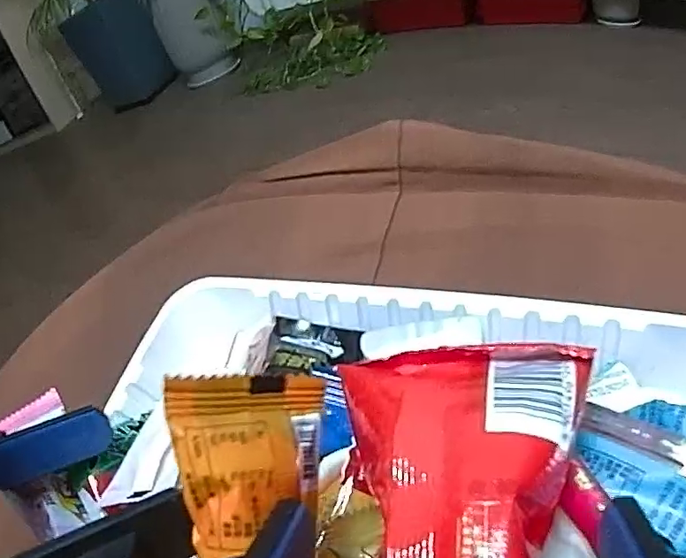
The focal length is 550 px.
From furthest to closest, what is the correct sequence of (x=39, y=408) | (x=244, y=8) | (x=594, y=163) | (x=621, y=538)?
(x=244, y=8) > (x=594, y=163) > (x=39, y=408) > (x=621, y=538)

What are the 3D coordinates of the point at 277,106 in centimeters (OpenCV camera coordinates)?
(-22.3, -54.7, 165.6)

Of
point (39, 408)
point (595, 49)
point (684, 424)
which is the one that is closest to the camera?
point (684, 424)

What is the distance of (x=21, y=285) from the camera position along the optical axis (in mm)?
1521

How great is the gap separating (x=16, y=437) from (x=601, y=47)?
5.588 feet

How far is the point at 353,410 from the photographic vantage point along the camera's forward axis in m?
0.143

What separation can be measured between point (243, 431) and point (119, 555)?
0.151ft

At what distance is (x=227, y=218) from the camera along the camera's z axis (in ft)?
1.137

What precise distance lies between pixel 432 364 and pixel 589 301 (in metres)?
0.114

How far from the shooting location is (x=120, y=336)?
0.306 m

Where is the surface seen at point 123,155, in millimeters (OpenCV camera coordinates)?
(-825, -476, 1867)

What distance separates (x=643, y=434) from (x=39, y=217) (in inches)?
83.37

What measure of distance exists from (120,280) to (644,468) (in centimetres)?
32.7

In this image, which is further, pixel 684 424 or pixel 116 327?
pixel 116 327

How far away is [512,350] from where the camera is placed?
0.139m

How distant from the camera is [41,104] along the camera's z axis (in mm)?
2395

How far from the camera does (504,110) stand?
1.269 metres

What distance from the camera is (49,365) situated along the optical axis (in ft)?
1.020

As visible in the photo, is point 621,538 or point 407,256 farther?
point 407,256

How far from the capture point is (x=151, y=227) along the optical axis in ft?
4.619

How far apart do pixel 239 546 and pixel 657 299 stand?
0.635ft

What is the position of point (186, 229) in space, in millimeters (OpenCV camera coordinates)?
(-106, -36, 357)

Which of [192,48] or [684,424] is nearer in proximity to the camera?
[684,424]
